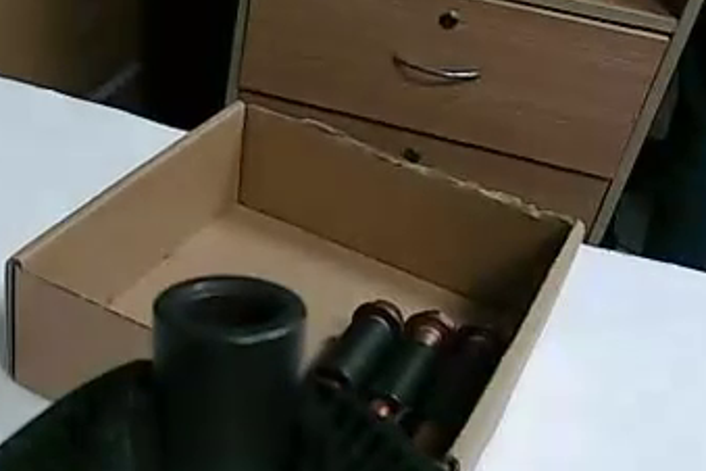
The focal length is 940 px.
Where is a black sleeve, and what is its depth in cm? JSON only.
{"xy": [230, 419], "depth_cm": 11.8}
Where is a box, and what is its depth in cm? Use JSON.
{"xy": [257, 226], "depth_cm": 42.0}
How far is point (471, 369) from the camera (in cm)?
33.3
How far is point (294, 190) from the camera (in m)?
0.41
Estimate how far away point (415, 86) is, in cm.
118.7
